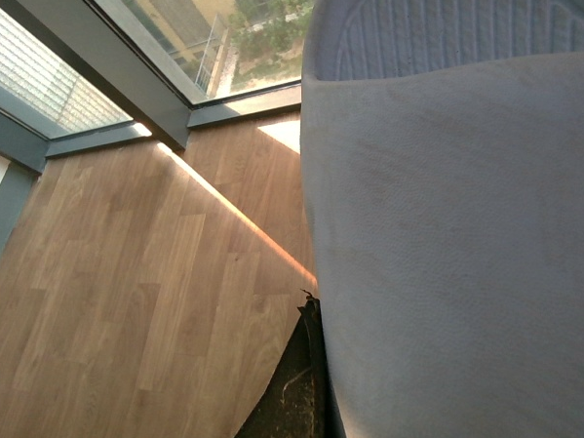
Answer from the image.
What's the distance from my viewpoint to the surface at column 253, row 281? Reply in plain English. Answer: Maybe 88.5 cm.
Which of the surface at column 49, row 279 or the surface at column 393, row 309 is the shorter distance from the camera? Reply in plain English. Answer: The nearer one is the surface at column 393, row 309.
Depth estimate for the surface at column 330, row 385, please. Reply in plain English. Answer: About 6.9 cm.
